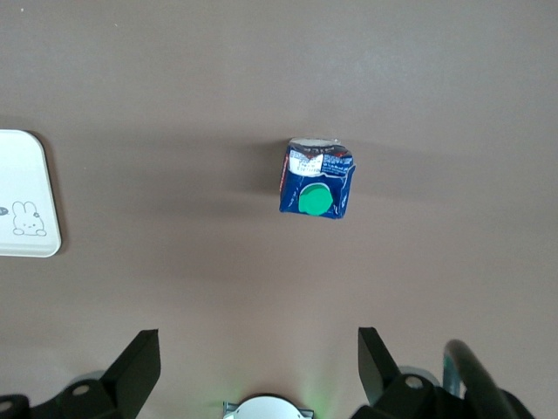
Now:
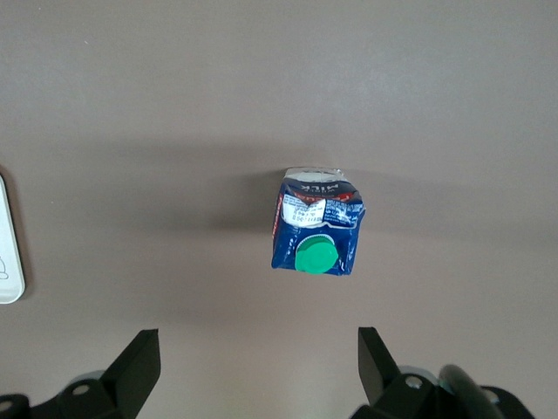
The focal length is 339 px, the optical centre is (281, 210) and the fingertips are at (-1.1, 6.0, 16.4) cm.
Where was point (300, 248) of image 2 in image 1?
[302, 193]
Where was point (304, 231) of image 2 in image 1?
[306, 179]
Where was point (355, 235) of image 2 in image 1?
[346, 185]
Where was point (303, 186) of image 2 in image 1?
[305, 148]
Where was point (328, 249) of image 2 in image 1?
[324, 194]
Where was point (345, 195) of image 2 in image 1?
[339, 154]
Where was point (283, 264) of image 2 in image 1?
[289, 208]
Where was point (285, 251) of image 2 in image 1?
[290, 197]
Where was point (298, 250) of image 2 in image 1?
[301, 194]
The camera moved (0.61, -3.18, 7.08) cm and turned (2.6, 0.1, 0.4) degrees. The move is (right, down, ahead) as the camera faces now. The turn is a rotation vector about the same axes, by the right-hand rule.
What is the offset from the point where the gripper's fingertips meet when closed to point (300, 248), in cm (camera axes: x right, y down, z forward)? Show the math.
Same point in image 1: (302, 193)
Lens distortion: small
Corrected for the turn = (302, 193) rotated by (-2.6, -0.1, -0.4) degrees = (301, 208)
Shift in y = 208 - 248 = -40 px
Pixels from centre = 208 - 210 = -2 px
Depth = (focal length * move down - pixels from centre * move ahead) / shift = (339 * (-3.18) - (-2) * 7.08) / (-40) = (-1078.02 - (-14.16)) / (-40) = -1063.86 / (-40) = 26.6 cm
Right of the camera = (x - centre x) * depth / focal length = (300 - 281) * 26.6 / 339 = 1.5 cm
Down from the camera = (y - centre y) * depth / focal length = (248 - 210) * 26.6 / 339 = 3.0 cm
From the fingertips = (right, down, depth) - fingertips = (1.5, 3.0, 26.6) - (-1.1, 6.0, 16.4) = (2.6, -3.0, 10.2) cm
Between the fingers? no
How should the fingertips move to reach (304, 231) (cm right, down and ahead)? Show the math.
Same point in image 1: (306, 179)
Lens distortion: small
Corrected for the turn = (306, 179) rotated by (-2.6, -0.1, -0.4) degrees = (305, 194)
Shift in y = 194 - 231 = -37 px
Pixels from centre = 194 - 210 = -16 px
Depth = (focal length * move down - pixels from centre * move ahead) / shift = (339 * (-3.18) - (-16) * 7.08) / (-37) = (-1078.02 - (-113.28)) / (-37) = -964.74 / (-37) = 26.1 cm
Right of the camera = (x - centre x) * depth / focal length = (304 - 281) * 26.1 / 339 = 1.8 cm
Down from the camera = (y - centre y) * depth / focal length = (231 - 210) * 26.1 / 339 = 1.6 cm
From the fingertips = (right, down, depth) - fingertips = (1.8, 1.6, 26.1) - (-1.1, 6.0, 16.4) = (2.9, -4.4, 9.7) cm
Between the fingers? no
